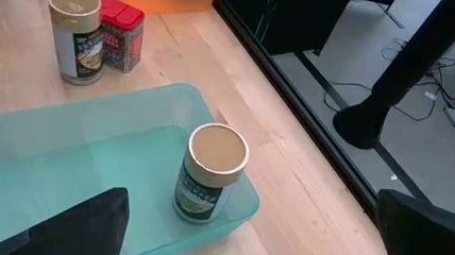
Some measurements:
would the tan round spice jar at pixel (216, 152) be more than 100 millimeters across

no

